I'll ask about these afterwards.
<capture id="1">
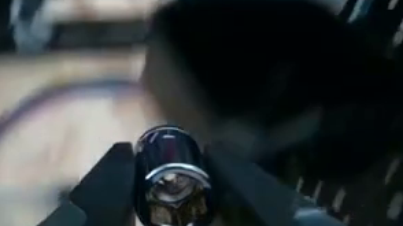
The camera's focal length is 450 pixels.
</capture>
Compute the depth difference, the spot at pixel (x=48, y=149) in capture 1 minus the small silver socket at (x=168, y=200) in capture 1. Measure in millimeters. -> 383 mm
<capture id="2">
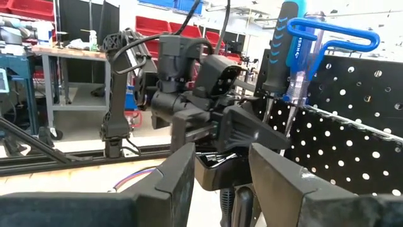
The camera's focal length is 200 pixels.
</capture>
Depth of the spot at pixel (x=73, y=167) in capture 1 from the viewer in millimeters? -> 468 mm
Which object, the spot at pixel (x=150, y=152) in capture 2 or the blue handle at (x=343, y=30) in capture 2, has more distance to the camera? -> the spot at pixel (x=150, y=152) in capture 2
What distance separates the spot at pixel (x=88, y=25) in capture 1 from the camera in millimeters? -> 646 mm
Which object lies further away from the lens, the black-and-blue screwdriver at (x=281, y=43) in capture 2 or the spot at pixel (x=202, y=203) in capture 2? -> the spot at pixel (x=202, y=203) in capture 2
